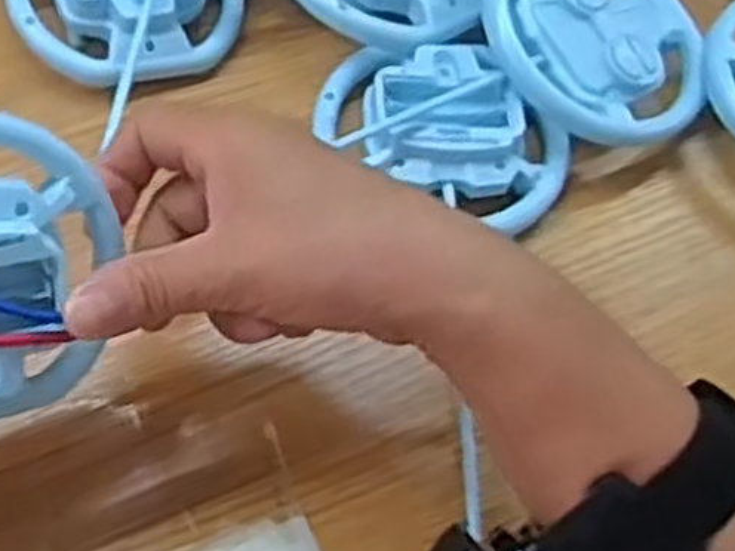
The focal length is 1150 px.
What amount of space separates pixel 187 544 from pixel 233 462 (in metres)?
0.034

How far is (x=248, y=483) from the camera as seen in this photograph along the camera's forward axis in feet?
1.366

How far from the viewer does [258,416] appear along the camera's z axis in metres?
0.430

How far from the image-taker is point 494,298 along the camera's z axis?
0.325 meters

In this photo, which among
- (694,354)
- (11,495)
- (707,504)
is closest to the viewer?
(707,504)

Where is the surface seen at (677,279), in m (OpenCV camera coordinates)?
(0.124, 0.001, 0.486)

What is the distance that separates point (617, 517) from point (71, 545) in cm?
18.5

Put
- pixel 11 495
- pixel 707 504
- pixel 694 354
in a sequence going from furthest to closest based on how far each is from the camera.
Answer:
pixel 694 354 → pixel 11 495 → pixel 707 504

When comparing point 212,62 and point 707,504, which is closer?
point 707,504

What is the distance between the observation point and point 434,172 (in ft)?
1.531

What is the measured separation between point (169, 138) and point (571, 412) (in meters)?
0.146

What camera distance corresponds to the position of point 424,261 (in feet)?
1.078

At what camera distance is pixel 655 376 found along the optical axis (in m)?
0.342

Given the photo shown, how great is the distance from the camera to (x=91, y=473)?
411 mm

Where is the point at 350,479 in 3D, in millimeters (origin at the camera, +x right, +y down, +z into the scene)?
(-7, 74, 423)

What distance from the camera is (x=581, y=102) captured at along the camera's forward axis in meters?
0.476

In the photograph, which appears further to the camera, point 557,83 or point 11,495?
point 557,83

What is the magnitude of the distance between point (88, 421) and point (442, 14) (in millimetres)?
231

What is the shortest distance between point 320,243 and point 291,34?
0.216 metres

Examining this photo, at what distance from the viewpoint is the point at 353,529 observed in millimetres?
412

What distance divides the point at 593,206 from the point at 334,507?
172 millimetres

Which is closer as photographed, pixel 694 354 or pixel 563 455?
pixel 563 455

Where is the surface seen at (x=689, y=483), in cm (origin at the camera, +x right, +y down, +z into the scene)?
(8.8, 5.7, 33.4)
